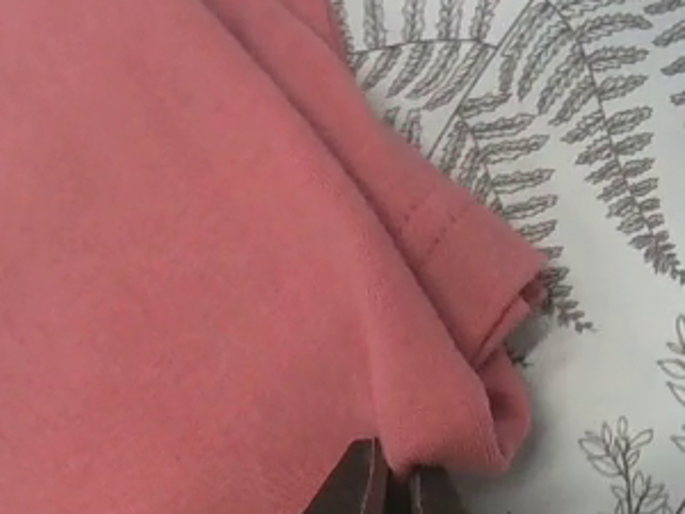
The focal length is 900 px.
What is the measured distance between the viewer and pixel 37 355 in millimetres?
174

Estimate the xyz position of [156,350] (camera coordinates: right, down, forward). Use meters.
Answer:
(-0.033, 0.017, 0.162)

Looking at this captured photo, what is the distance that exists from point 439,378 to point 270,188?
45 mm

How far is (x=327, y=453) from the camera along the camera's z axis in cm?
14.6

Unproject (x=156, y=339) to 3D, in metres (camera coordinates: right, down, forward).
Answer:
(-0.033, 0.015, 0.162)

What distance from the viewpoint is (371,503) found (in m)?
0.12

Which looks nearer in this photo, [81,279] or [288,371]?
[288,371]

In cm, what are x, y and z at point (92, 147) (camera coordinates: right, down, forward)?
(-4.6, -2.0, 17.3)

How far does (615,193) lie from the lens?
0.15m

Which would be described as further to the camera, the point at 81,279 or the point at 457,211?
the point at 81,279

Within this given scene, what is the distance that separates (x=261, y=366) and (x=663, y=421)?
0.07 metres

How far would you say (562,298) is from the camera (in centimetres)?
15.0

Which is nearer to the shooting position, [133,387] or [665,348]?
[665,348]

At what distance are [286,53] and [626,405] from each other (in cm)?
8.5

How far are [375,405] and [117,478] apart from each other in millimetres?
55

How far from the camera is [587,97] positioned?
0.15m

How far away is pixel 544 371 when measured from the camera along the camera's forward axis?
0.15m

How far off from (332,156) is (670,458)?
7.4 cm

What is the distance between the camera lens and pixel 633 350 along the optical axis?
0.14 m

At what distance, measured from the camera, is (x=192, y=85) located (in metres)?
0.16

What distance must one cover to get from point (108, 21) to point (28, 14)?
21mm
